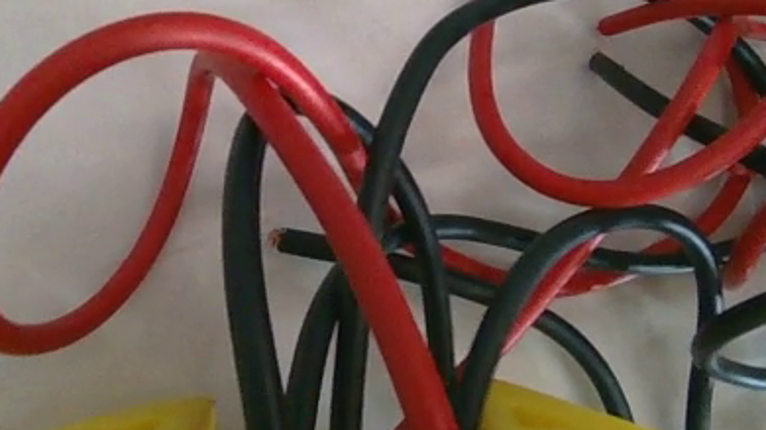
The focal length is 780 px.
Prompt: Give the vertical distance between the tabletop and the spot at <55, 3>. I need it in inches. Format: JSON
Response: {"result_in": 0.0}

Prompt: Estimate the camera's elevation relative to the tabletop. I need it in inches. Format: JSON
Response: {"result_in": 3.7}

